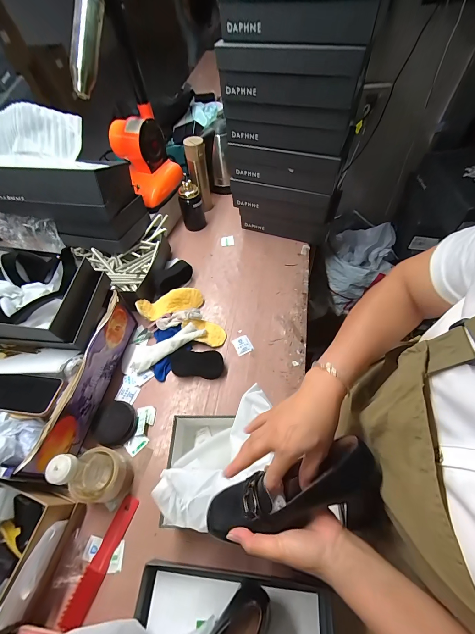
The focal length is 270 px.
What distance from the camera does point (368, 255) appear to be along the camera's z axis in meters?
0.92

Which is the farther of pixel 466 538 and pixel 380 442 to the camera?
pixel 380 442

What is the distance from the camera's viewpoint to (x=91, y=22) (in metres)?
0.56

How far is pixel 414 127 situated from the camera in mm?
841

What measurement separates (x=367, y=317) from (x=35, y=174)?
75.5 centimetres

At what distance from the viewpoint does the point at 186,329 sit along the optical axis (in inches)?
27.80

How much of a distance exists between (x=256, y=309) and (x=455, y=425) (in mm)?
573

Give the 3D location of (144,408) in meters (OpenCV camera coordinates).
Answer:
(-0.217, 0.211, 0.625)

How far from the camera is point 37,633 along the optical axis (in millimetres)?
399

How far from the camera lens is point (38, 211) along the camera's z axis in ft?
2.25

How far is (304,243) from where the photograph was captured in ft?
2.92

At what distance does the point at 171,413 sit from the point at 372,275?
2.545 ft

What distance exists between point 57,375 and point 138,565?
37.9 centimetres

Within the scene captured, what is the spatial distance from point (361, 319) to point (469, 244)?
13.8cm

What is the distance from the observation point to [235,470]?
1.099 ft

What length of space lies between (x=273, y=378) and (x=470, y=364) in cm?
45.8

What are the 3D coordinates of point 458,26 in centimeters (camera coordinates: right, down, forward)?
(53.0, -69.5, 64.5)

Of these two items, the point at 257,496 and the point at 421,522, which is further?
the point at 257,496

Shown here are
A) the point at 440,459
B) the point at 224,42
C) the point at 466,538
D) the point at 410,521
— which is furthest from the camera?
the point at 224,42

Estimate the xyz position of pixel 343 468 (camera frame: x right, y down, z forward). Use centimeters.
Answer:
(12.1, 17.3, 30.7)

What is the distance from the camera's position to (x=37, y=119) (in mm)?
591

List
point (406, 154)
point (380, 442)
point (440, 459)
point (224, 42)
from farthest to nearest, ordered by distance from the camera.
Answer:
point (406, 154) > point (224, 42) > point (380, 442) > point (440, 459)

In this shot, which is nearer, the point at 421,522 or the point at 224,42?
the point at 421,522
